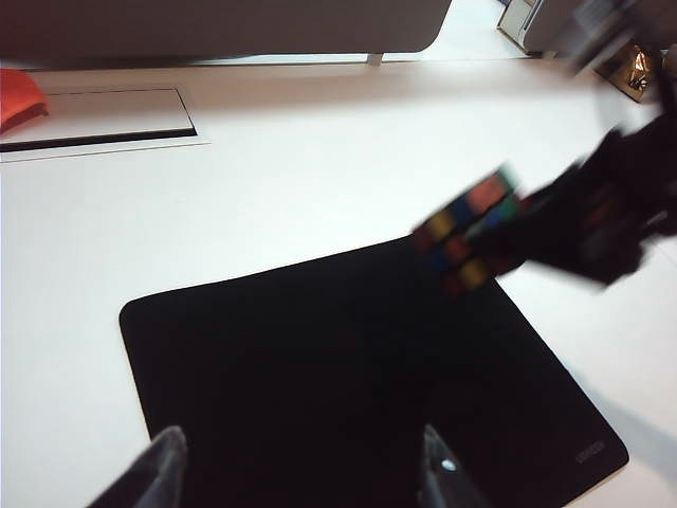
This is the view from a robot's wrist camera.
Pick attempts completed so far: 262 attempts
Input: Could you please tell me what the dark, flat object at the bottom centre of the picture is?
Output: A black mat
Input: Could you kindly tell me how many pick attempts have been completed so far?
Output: So far, 262 pick attempts have been completed.
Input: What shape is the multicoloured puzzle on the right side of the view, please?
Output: The multicoloured puzzle is a cube.
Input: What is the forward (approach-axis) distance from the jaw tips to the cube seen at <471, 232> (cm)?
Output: 22.1 cm.
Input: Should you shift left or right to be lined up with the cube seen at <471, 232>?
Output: Right.
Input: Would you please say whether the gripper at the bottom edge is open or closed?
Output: The gripper is open.
